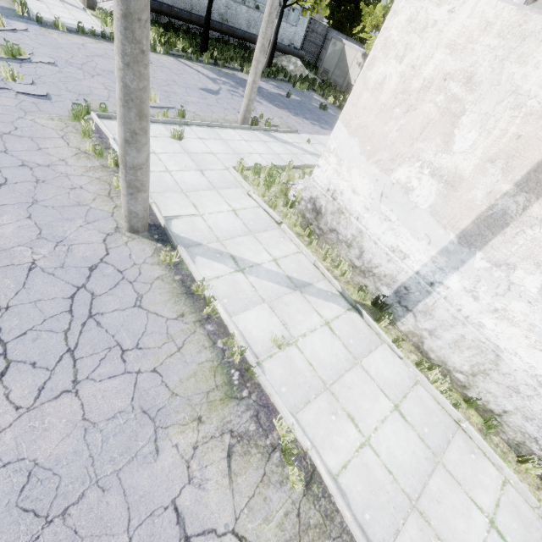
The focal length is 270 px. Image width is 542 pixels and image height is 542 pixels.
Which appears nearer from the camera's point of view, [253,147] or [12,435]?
[12,435]

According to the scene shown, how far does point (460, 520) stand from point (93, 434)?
548 centimetres

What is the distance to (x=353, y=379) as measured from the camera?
5.22 metres

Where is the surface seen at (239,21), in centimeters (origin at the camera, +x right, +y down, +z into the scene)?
(-277, -2173, 2361)

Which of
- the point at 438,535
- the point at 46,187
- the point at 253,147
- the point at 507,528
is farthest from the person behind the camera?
the point at 253,147

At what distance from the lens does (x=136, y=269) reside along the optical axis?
5.25 m

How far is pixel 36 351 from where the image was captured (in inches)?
150

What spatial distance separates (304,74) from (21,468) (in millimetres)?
30099

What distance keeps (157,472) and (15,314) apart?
3.09 metres

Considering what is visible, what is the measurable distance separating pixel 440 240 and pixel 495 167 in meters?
1.46

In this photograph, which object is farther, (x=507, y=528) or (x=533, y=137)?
(x=507, y=528)

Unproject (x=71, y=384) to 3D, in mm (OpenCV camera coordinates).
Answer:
(-2717, 1552, 3691)

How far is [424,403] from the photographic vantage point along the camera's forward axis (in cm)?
539

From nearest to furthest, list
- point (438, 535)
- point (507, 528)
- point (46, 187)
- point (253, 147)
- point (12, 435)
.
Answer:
point (12, 435)
point (438, 535)
point (507, 528)
point (46, 187)
point (253, 147)

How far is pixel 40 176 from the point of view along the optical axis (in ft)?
19.8

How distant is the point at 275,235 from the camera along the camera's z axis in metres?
7.48

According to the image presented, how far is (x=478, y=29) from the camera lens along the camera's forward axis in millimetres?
4203

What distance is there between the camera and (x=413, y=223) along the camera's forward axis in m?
5.66

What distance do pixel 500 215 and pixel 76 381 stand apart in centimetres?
705

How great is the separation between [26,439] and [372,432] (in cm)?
490

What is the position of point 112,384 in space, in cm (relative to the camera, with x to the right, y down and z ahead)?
(-226, 161, 386)

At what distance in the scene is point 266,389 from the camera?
4453mm

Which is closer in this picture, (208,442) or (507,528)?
(208,442)
